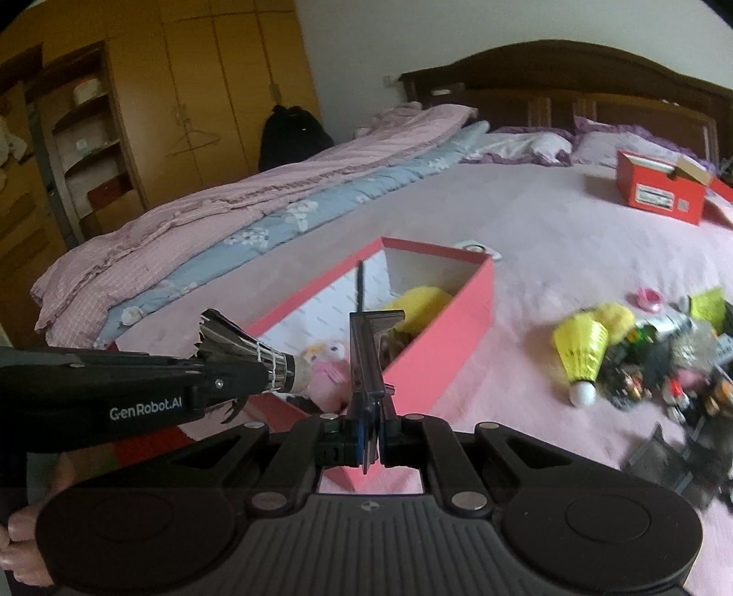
Next, the distance between the surface at (101,192) and the surface at (475,184).
=> 230.6 cm
Distance from camera: which is greater, the surface at (516,109) or the surface at (475,184)?
=> the surface at (516,109)
How far does the surface at (217,155) lie from the point of view of this shot?
=> 204.1 cm
Estimate how far from the lens the surface at (573,389) is.
=> 28.9 cm
